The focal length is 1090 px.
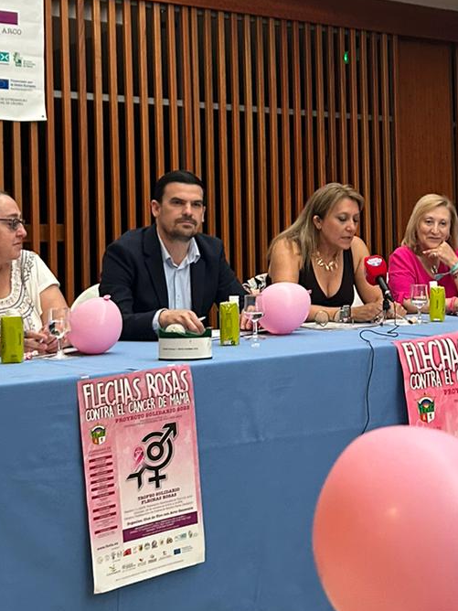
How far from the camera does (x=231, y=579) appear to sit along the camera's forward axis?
276cm

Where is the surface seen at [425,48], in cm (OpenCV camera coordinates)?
(150, -197, 814)

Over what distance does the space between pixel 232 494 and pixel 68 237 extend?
13.1 feet

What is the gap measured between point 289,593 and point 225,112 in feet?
15.3

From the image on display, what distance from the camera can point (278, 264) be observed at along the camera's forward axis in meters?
4.19

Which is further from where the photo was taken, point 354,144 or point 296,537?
point 354,144

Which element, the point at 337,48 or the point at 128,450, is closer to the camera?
the point at 128,450

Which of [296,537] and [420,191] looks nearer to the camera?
[296,537]

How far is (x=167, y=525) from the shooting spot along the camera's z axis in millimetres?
2598

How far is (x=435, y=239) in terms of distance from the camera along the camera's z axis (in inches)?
180

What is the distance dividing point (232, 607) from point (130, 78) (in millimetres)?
4445

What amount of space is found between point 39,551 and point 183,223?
1641mm

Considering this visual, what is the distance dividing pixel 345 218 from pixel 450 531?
332cm

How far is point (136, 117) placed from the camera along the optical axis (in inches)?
268

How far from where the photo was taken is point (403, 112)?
26.3 ft

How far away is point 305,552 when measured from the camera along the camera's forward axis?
291 cm

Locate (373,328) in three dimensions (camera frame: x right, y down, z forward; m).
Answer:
(0.46, 0.07, 3.52)

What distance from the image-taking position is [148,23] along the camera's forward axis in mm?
6713

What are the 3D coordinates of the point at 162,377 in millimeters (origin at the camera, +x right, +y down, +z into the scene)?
(-151, 162, 2585)

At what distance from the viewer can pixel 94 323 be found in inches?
116

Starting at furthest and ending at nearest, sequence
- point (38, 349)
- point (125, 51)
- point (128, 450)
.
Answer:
point (125, 51) > point (38, 349) > point (128, 450)

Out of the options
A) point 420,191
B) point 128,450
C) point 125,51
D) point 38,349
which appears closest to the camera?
point 128,450

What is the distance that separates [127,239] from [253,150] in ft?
11.4
